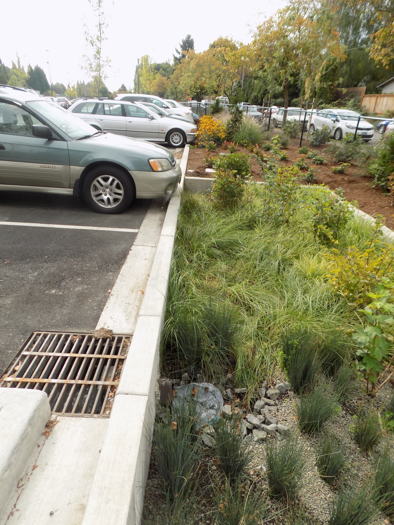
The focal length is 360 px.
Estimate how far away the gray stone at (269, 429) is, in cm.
238.5
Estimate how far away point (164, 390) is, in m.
2.50
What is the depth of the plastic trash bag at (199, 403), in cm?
245.1
